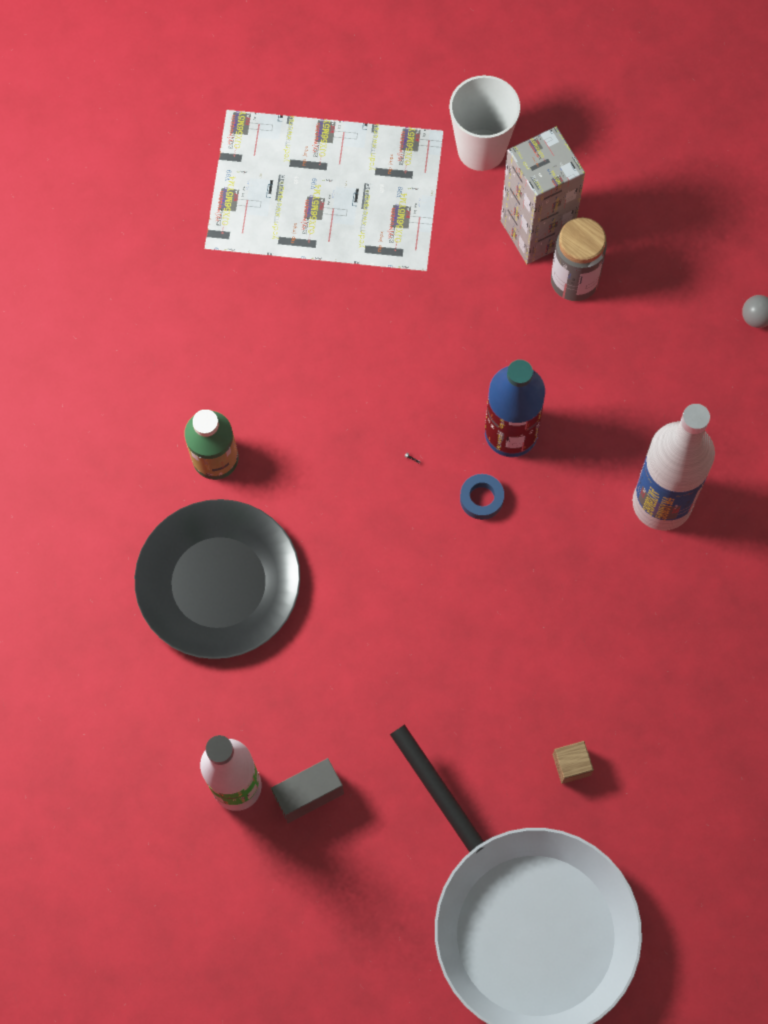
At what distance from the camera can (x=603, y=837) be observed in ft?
7.554

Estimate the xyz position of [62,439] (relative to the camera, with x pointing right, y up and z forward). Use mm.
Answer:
(-414, 93, 2471)

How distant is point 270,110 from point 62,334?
16.74 inches

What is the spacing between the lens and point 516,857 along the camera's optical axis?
2292 millimetres

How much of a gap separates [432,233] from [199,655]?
0.652 meters

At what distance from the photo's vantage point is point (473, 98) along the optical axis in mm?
2537

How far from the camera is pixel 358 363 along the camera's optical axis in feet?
8.200

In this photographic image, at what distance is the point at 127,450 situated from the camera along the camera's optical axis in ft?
8.088

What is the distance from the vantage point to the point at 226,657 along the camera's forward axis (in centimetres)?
235.3

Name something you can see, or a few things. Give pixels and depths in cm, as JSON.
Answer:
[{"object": "bottle", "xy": [514, 409], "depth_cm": 231.2}, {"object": "plate", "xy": [217, 578], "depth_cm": 240.6}]

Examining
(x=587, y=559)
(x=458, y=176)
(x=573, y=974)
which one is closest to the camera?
(x=573, y=974)

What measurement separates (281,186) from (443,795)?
0.861 metres

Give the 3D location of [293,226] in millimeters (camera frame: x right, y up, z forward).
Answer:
(-121, 381, 2562)

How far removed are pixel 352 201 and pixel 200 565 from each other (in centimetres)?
54.4

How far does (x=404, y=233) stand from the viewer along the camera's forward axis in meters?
2.557

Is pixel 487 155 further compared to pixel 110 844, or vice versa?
pixel 487 155

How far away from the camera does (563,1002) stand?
2239 mm

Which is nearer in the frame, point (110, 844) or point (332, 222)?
point (110, 844)
